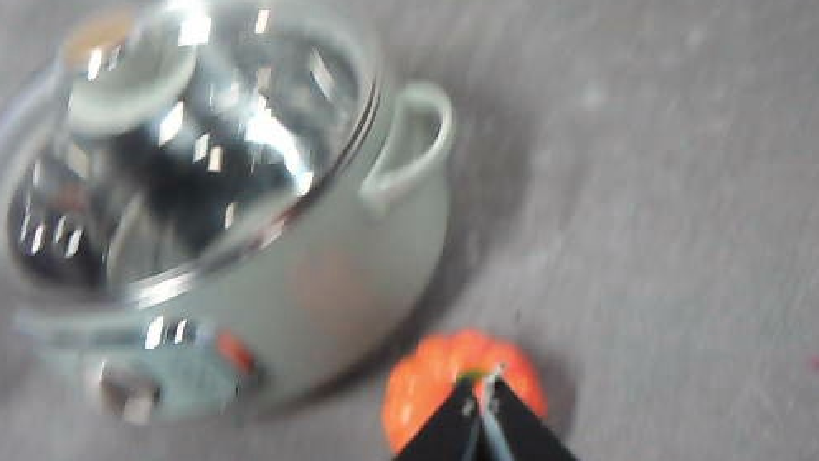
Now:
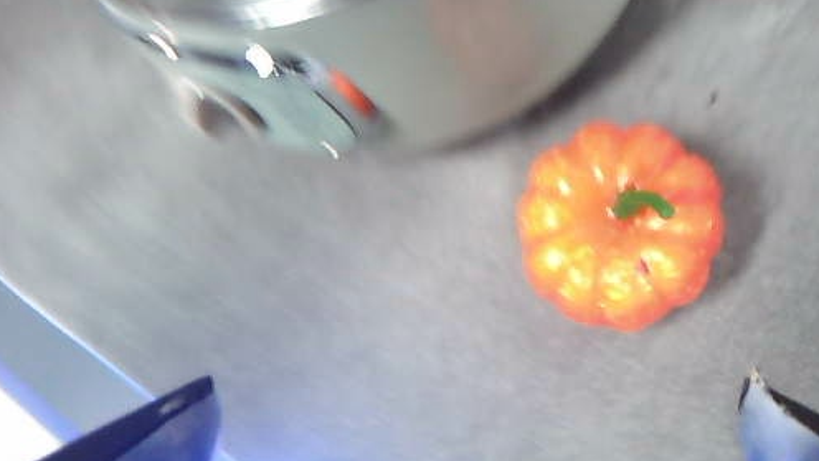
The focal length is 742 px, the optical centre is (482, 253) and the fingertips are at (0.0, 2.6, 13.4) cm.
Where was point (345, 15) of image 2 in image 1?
[220, 283]
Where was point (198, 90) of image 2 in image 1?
[101, 371]
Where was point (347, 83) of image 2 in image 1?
[227, 339]
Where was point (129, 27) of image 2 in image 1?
[38, 334]
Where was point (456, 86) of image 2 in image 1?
[315, 331]
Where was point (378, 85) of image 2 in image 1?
[253, 337]
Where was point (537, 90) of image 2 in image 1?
[381, 329]
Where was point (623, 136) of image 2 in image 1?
[449, 341]
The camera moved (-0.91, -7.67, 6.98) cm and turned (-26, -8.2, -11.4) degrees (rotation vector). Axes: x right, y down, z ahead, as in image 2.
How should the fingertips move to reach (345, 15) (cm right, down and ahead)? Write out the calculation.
Same point in image 1: (220, 283)
Lens distortion: small
Corrected for the turn = (220, 283) rotated by (26, 8.2, 11.4) degrees = (349, -112)
Disparity in y = -112 - 15 = -127 px
Pixels from centre = -112 - 253 = -365 px
Depth = (focal length * move down - pixels from centre * move ahead) / disparity = (742 * (-7.67) - (-365) * 6.98) / (-127) = (-5691.14 - (-2547.7)) / (-127) = -3143.44 / (-127) = 24.8 cm
Right of the camera = (x - centre x) * depth / focal length = (345 - 482) * 24.8 / 742 = -4.6 cm
Down from the camera = (y - centre y) * depth / focal length = (15 - 253) * 24.8 / 742 = -8.0 cm
Offset = (right, down, depth) - fingertips = (-4.6, -8.0, 24.8) - (0.0, 2.6, 13.4) = (-4.6, -10.6, 11.4) cm
If I closed now, would that point be between the fingertips? no
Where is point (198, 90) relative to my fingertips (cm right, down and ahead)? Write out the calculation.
Same point in image 1: (101, 371)
Lens distortion: small
Corrected for the turn = (101, 371) rotated by (26, 8.2, 11.4) degrees = (230, -37)
Disparity in y = -37 - 90 = -127 px
Pixels from centre = -37 - 253 = -290 px
Depth = (focal length * move down - pixels from centre * move ahead) / disparity = (742 * (-7.67) - (-290) * 6.98) / (-127) = (-5691.14 - (-2024.2)) / (-127) = -3666.94 / (-127) = 28.9 cm
Right of the camera ≈ -10.9 cm
Down from the camera ≈ -6.3 cm
Offset = (right, down, depth) - fingertips = (-10.9, -6.3, 28.9) - (0.0, 2.6, 13.4) = (-10.9, -8.9, 15.5) cm
If I closed now, would that point be between the fingertips? no
